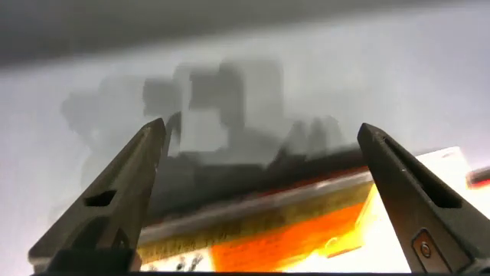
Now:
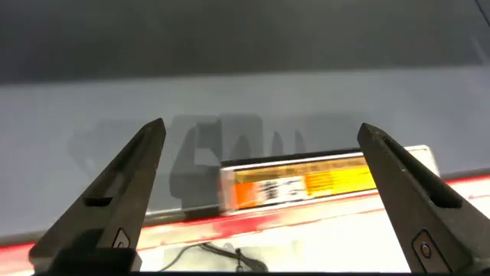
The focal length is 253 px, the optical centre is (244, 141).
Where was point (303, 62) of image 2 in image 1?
[254, 23]
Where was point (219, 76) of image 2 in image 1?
[116, 60]
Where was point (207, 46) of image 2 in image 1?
[96, 12]
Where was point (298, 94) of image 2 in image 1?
[245, 78]
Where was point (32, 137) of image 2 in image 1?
out of view
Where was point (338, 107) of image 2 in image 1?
[310, 93]
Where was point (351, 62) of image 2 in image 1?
[332, 15]
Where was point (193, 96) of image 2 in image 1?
[73, 99]
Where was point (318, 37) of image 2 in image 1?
out of view
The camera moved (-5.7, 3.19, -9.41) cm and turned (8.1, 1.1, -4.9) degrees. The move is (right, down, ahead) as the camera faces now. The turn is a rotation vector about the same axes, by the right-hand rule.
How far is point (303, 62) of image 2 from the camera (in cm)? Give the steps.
In image 1: (254, 23)
Lens distortion: small
With the camera's turn undone = (254, 23) rotated by (-8.1, -1.1, 4.9) degrees = (257, 65)
Shift in x = 257 − 303 = -46 px
Pixels from centre = 257 − 244 = 13 px
Depth = (focal length × move right − pixels from centre × move ahead) / shift = (253 × (-5.7) − 13 × (-9.41)) / (-46) = (-1442.1 − (-122.33)) / (-46) = -1319.77 / (-46) = 28.7 cm
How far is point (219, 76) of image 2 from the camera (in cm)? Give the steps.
In image 1: (116, 60)
Lens distortion: small
With the camera's turn undone = (116, 60) rotated by (-8.1, -1.1, 4.9) degrees = (120, 87)
Shift in x = 120 − 219 = -99 px
Pixels from centre = 120 − 244 = -124 px
Depth = (focal length × move right − pixels from centre × move ahead) / shift = (253 × (-5.7) − (-124) × (-9.41)) / (-99) = (-1442.1 − 1166.84) / (-99) = -2608.94 / (-99) = 26.4 cm
